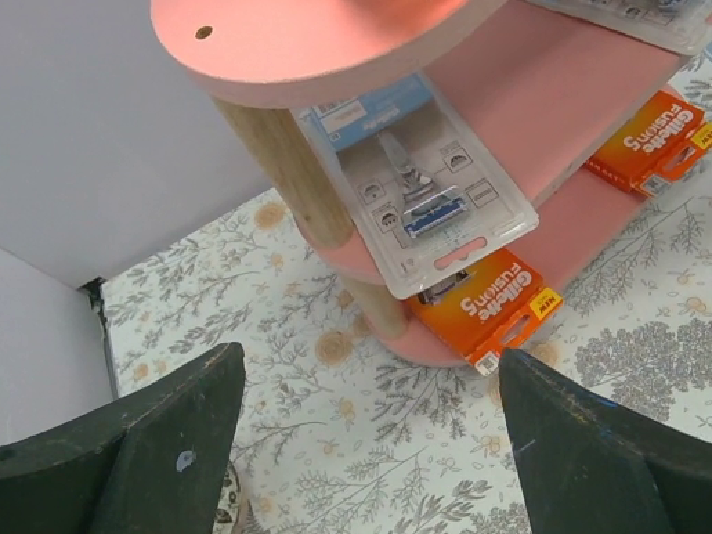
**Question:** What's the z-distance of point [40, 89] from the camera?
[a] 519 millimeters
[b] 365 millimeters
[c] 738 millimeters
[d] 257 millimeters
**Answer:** a

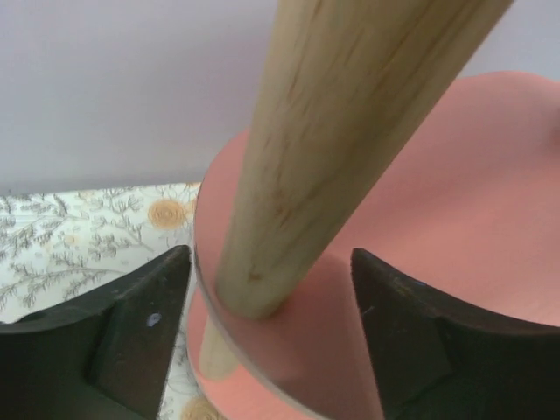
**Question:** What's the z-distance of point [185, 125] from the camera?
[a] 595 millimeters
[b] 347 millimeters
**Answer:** b

